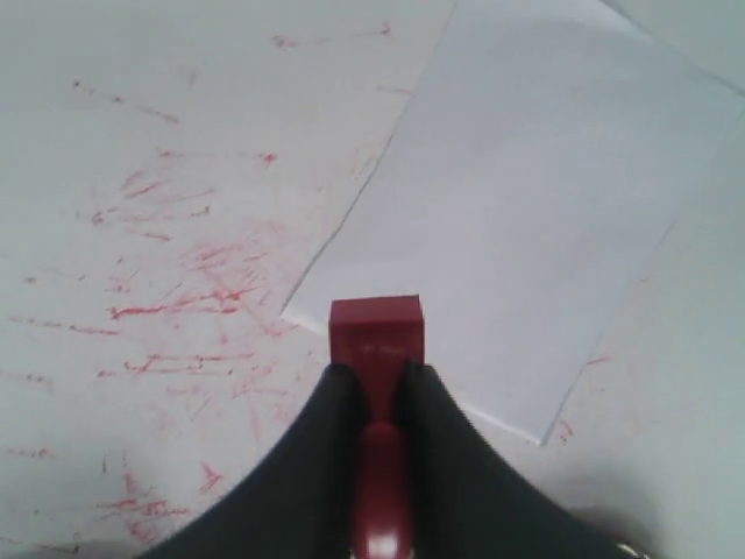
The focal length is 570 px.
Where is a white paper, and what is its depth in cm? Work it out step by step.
Location: (554, 140)
Edge pixels: (395, 132), (638, 272)
Apparent size = √((638 − 395)² + (272 − 132)²) = 280 px
Physical size ≈ 10.4 cm
Depth = focal length × physical size / apparent size = 570 × 10.4 / 280 = 21.2 cm
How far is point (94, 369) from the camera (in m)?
0.219
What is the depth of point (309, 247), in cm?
21.4
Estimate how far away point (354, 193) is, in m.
0.211
